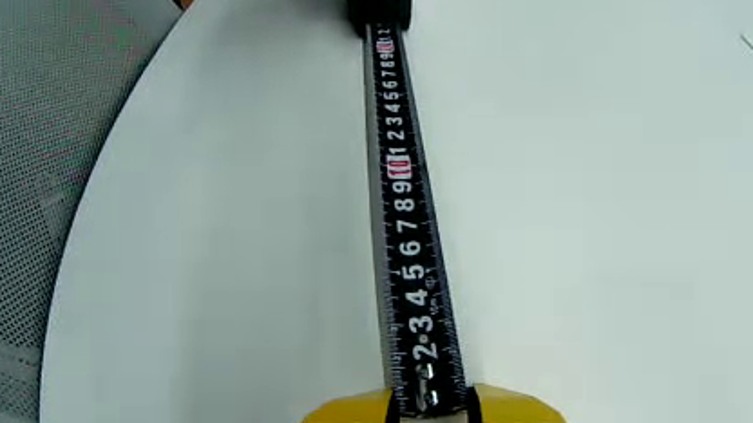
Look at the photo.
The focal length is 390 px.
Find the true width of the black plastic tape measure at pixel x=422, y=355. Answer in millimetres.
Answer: 24 mm
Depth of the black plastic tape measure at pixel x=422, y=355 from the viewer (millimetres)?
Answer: 115 mm
